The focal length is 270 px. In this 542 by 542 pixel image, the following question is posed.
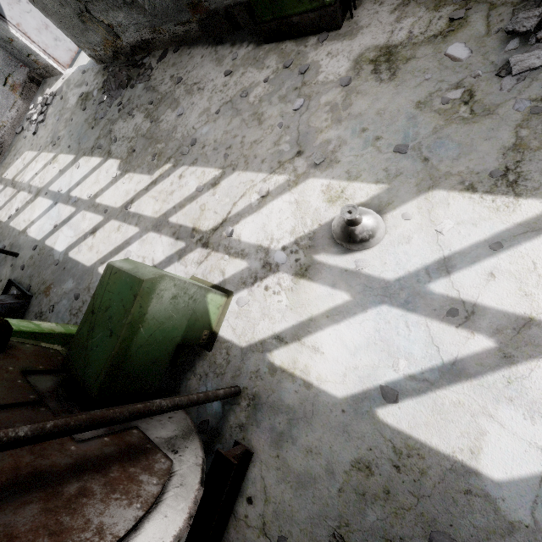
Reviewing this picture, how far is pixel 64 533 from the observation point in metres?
1.50

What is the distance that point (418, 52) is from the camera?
3.44 meters

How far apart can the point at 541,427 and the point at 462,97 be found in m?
3.29

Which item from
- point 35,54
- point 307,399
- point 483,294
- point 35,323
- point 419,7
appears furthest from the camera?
point 35,54

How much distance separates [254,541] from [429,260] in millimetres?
3398

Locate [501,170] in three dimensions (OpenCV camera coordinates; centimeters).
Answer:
(228, -99, 268)

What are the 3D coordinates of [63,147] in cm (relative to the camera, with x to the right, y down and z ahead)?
(-588, -350, 770)

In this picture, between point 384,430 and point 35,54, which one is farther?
point 35,54

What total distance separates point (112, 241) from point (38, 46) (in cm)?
859

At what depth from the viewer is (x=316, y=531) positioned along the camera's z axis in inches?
101

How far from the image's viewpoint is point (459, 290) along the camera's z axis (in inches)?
101

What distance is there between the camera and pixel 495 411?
88.0 inches

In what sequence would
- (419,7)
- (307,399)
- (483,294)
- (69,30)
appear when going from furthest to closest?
(69,30), (419,7), (307,399), (483,294)

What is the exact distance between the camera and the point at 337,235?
10.2 feet

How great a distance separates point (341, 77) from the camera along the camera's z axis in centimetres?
386

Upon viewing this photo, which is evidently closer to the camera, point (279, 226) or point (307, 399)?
point (307, 399)

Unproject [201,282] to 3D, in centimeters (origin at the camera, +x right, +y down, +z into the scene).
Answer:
(-102, 17, 402)

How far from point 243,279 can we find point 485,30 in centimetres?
412

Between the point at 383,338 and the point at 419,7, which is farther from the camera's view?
the point at 419,7

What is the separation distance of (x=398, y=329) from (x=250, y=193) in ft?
8.96

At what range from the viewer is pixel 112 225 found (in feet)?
18.1

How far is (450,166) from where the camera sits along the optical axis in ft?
9.52

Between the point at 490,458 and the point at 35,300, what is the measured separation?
8133 mm
